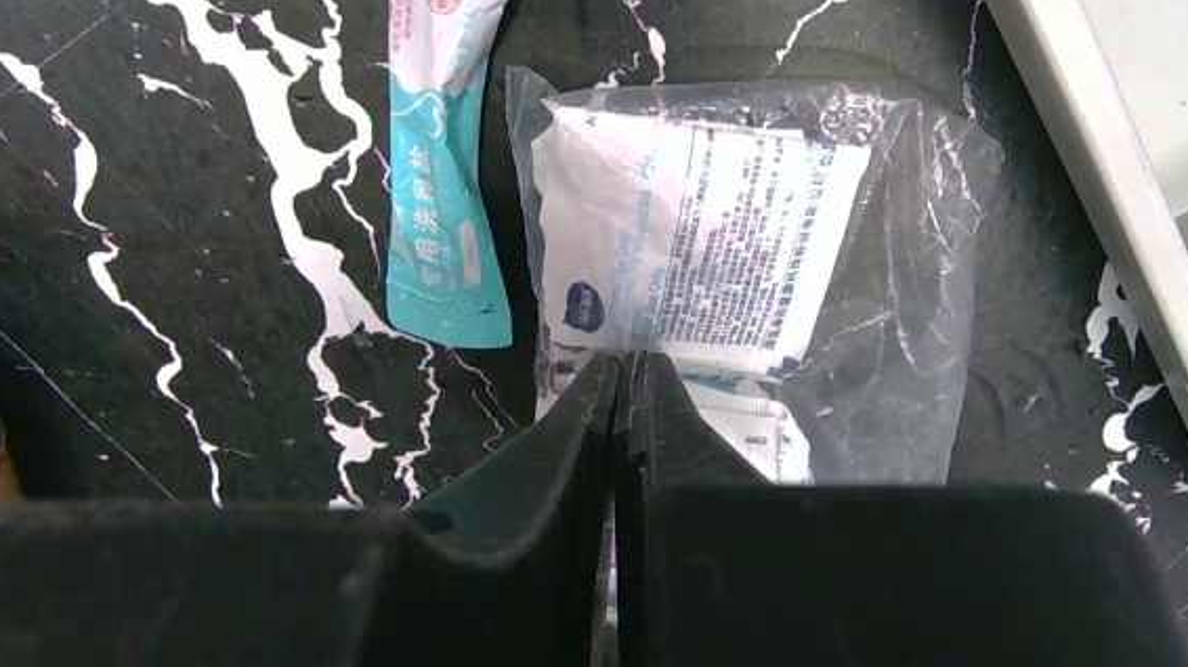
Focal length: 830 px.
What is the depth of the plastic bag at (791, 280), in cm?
15.3
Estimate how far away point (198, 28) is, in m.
0.130
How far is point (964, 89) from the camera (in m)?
0.140
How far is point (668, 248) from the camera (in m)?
0.143
